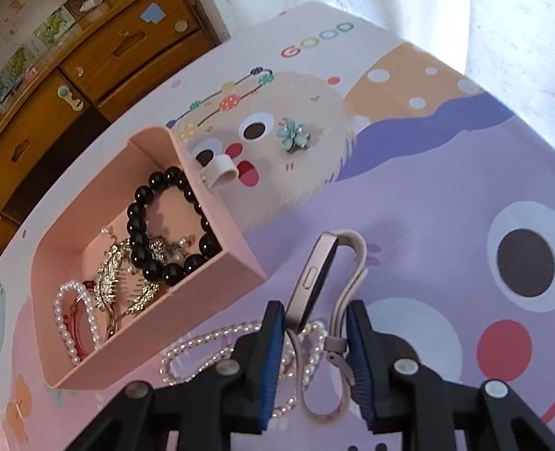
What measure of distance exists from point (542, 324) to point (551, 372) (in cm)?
2.9

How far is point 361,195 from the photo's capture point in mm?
175

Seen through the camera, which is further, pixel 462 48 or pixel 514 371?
pixel 462 48

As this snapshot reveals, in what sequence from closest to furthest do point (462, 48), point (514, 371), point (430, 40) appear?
point (514, 371) < point (462, 48) < point (430, 40)

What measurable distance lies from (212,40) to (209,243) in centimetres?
70.1

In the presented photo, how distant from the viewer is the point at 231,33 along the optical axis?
1.317 feet

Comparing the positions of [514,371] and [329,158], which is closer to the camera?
[514,371]

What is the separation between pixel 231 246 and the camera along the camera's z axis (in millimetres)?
141

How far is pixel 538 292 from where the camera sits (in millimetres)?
116

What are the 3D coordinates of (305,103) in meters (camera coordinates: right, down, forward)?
(0.020, -0.095, 0.222)

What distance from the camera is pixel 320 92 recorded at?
0.22 meters

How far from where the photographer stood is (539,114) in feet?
0.45

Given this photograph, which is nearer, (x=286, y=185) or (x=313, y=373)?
(x=313, y=373)

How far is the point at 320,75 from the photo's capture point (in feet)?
0.76

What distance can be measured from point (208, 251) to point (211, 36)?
703 millimetres

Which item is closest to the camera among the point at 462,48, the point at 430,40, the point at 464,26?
the point at 464,26

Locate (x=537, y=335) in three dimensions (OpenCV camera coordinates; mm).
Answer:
(134, 58, 107)

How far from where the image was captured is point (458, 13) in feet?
0.49

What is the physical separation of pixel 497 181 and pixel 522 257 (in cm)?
5.0

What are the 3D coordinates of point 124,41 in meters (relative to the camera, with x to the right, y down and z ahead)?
(-0.378, -0.431, 0.556)

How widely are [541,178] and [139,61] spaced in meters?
0.80

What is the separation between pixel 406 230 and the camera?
0.515ft

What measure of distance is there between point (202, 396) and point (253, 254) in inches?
4.75
